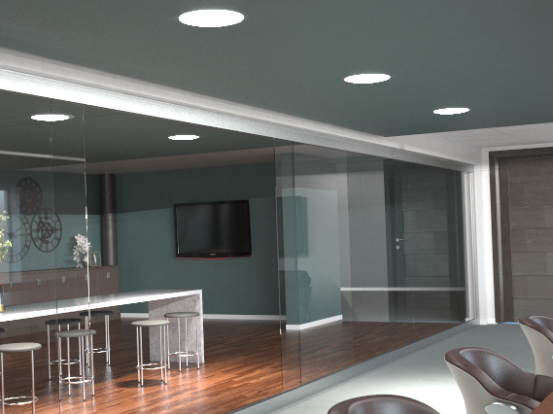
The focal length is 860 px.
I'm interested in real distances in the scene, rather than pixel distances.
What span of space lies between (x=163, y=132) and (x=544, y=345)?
12.3 feet

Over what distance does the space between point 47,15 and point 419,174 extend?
6158mm

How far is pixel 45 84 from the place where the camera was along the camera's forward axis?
13.2 ft

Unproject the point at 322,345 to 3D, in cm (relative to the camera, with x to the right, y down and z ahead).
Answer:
(35, 106, 661)

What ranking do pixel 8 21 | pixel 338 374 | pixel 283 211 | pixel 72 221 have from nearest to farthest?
pixel 8 21
pixel 72 221
pixel 283 211
pixel 338 374

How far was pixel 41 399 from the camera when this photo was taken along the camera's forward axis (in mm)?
3929

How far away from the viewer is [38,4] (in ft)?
9.92

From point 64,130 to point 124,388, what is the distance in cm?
334

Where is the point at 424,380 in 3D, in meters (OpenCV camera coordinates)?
(1.18, 1.38, 6.84)

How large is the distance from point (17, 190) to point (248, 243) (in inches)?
332

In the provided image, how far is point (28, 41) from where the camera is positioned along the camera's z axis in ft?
11.7

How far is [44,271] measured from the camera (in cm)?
399

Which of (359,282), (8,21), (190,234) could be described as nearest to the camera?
(8,21)

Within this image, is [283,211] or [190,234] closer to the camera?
[283,211]

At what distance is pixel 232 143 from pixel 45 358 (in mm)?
4052

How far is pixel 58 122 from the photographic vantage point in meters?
4.14

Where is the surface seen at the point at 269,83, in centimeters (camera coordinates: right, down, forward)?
(-4, -68, 474)

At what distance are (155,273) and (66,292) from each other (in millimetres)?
9032

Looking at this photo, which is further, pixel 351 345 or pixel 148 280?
pixel 148 280

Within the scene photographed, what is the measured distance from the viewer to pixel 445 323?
9446 millimetres

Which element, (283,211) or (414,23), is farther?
(283,211)

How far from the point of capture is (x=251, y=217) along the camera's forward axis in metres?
12.3

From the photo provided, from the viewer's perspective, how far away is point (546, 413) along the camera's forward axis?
225 centimetres
